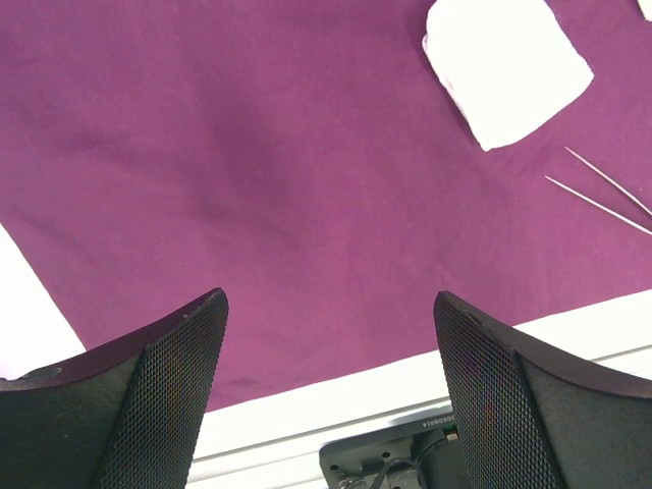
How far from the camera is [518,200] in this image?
0.750ft

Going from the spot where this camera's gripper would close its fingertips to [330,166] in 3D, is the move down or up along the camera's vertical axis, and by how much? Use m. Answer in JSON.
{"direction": "up", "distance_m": 0.064}

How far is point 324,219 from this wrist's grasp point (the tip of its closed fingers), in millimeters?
85

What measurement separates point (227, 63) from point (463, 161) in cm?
13.2

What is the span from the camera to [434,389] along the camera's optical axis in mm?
284

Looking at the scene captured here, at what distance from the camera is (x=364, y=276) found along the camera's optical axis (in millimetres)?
242

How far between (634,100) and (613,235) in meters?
0.08

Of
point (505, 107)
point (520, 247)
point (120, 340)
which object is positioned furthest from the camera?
point (520, 247)

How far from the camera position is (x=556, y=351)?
8.9 centimetres

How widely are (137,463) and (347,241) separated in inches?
6.49

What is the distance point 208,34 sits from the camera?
185mm

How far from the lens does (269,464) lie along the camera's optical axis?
30.0 cm

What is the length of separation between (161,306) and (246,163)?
0.10 metres

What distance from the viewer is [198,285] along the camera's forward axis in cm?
23.6

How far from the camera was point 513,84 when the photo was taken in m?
0.19

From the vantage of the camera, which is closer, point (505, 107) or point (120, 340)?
point (120, 340)

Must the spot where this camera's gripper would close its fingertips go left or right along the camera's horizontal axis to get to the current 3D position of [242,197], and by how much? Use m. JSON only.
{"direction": "left", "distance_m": 0.048}

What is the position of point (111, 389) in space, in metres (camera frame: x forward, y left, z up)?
(0.072, 0.041, -0.026)

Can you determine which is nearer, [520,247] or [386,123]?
[386,123]

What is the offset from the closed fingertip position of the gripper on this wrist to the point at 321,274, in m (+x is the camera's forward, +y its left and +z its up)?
(0.090, 0.006, 0.004)

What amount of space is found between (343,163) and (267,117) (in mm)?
46

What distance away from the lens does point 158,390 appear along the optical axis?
9.1cm

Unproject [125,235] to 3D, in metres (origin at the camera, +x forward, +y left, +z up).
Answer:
(0.221, 0.116, 0.006)

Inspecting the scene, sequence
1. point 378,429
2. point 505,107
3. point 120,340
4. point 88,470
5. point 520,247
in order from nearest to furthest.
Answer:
point 88,470 → point 120,340 → point 505,107 → point 520,247 → point 378,429

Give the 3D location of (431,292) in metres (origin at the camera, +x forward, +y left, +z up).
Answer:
(0.250, -0.062, -0.029)

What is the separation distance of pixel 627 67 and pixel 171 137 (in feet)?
0.78
